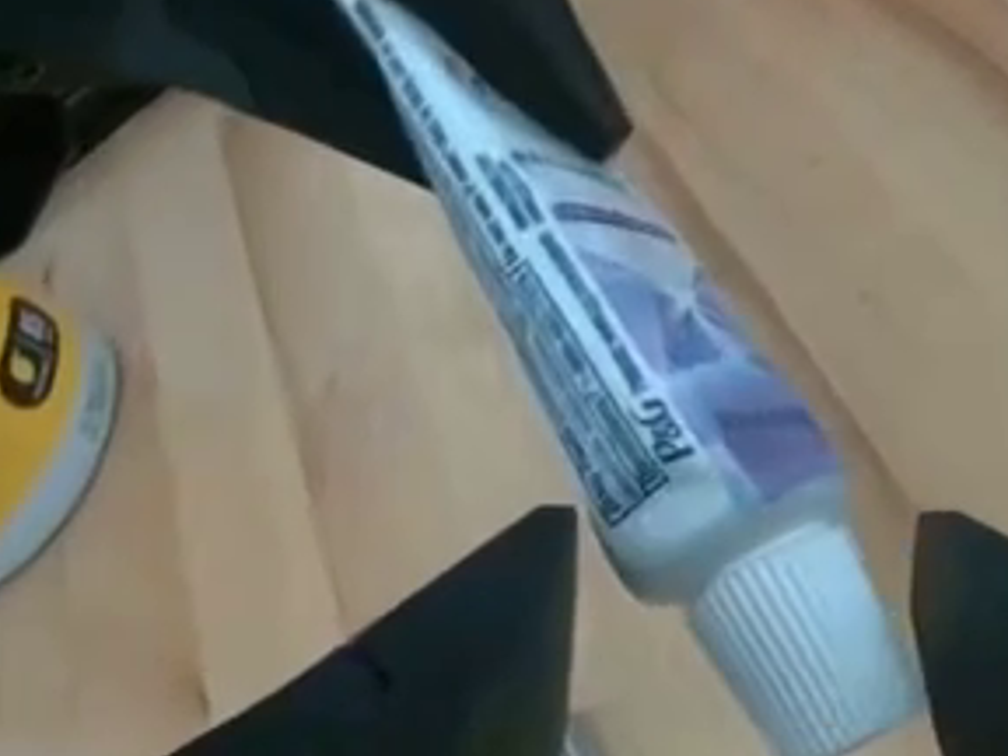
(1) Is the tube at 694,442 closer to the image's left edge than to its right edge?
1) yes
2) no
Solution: 2)
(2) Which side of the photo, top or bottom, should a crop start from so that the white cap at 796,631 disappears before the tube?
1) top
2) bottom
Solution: 2)
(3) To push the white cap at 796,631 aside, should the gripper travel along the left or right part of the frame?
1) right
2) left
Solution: 1)
